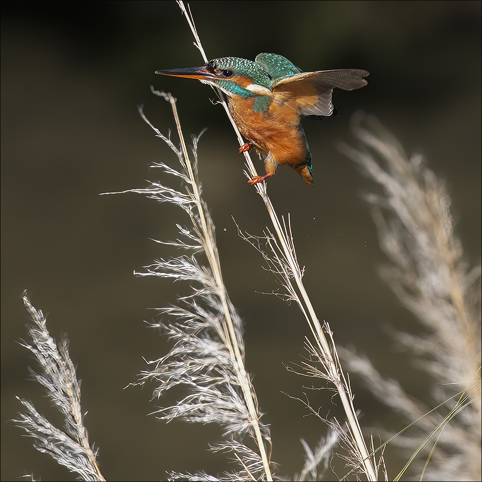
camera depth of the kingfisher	0.459 metres
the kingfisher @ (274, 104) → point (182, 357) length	0.179 metres
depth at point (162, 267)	0.438 metres
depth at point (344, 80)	0.413 metres
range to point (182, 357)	0.447 metres
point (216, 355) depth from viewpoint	0.430 metres
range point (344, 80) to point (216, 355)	0.187 metres
